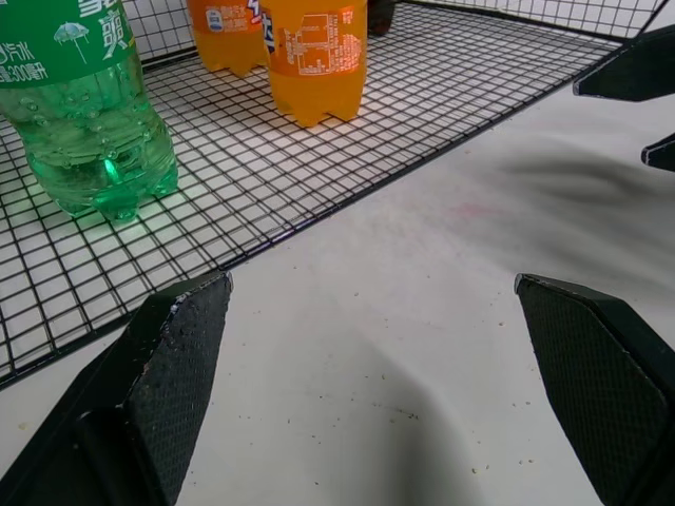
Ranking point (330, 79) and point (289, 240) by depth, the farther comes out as point (330, 79).
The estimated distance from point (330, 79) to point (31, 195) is 0.172 metres.
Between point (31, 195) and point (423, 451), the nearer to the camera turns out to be point (423, 451).
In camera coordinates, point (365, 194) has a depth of 0.205 metres.
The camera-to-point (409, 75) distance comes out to 0.316 metres.
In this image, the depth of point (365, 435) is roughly 0.119 metres.
